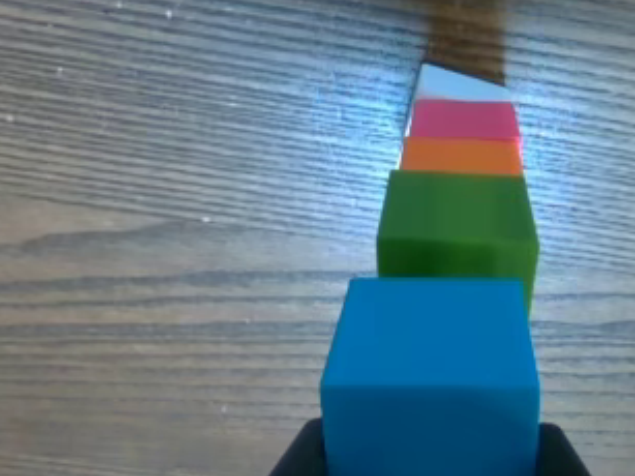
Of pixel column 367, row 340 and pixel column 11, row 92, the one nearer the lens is pixel column 367, row 340.
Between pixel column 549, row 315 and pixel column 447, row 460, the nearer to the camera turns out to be pixel column 447, row 460.
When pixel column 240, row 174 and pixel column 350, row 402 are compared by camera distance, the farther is pixel column 240, row 174.
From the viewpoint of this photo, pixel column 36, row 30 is 213 millimeters away.
